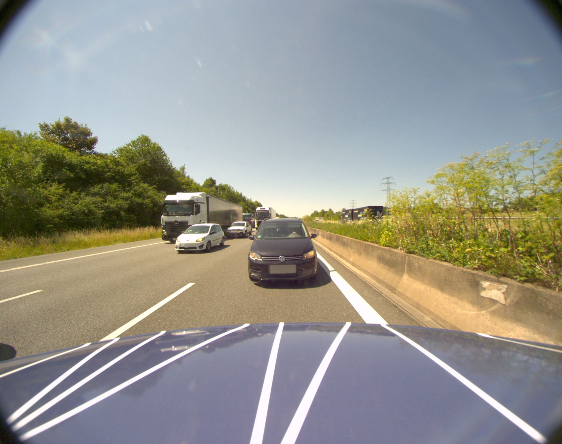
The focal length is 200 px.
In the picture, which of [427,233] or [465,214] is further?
[427,233]

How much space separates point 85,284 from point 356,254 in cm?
828

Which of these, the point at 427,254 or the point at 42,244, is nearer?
the point at 427,254

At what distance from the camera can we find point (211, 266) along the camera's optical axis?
7432 mm

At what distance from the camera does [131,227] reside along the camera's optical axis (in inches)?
827

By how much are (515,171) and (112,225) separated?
84.5 ft

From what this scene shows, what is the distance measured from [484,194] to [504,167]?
374 millimetres

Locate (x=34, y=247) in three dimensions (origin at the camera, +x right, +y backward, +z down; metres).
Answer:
(-14.41, -11.50, 1.37)

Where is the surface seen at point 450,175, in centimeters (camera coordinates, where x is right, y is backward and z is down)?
(310, -365, -91)

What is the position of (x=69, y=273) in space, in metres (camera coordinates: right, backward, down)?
(-7.52, -6.97, 1.72)

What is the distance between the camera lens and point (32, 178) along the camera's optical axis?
13.3 meters

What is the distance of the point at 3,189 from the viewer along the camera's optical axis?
1133 centimetres

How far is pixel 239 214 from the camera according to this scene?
28058 millimetres

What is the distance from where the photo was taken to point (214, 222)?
18.4 m

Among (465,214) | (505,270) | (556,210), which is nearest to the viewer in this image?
(556,210)

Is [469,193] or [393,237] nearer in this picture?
[469,193]

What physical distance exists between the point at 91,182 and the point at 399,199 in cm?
2764

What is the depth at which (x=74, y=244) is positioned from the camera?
41.6ft

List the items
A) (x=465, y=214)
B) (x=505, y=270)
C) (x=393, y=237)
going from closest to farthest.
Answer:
(x=505, y=270)
(x=465, y=214)
(x=393, y=237)

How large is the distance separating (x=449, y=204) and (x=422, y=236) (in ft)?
4.31

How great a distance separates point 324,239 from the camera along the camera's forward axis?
502 inches

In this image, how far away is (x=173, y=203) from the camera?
14.4 metres

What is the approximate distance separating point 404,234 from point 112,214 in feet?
82.6
